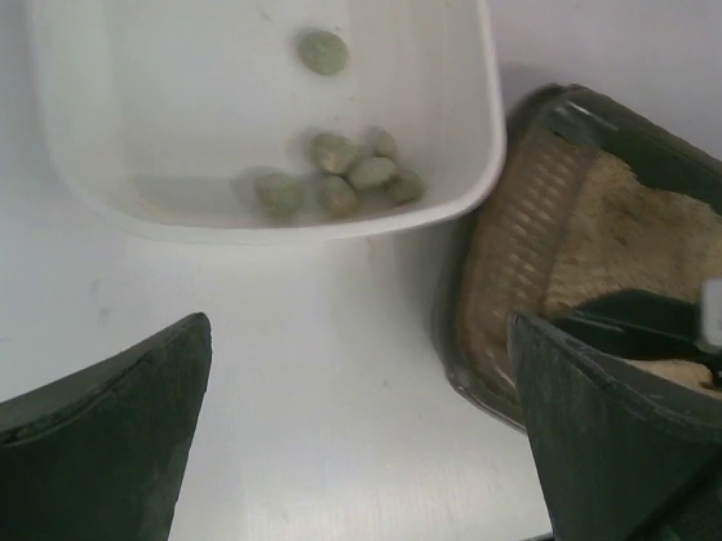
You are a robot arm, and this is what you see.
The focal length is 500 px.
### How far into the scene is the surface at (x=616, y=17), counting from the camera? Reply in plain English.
Relative to the camera, the surface at (x=616, y=17) sits at a depth of 49.0 cm.

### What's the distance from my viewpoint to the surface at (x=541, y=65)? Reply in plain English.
By my estimate, the surface at (x=541, y=65) is 45.4 cm from the camera.

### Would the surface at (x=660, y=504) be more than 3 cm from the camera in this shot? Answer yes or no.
yes

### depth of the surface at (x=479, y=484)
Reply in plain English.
The camera is separated from the surface at (x=479, y=484) by 38.8 cm.

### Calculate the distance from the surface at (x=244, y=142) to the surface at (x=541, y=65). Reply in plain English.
The surface at (x=244, y=142) and the surface at (x=541, y=65) sit about 28.3 cm from each other.

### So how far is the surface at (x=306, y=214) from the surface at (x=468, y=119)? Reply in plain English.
The segment joining the surface at (x=306, y=214) and the surface at (x=468, y=119) has a length of 13.5 cm.

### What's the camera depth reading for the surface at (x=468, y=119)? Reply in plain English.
The z-distance from the camera to the surface at (x=468, y=119) is 35.8 cm.

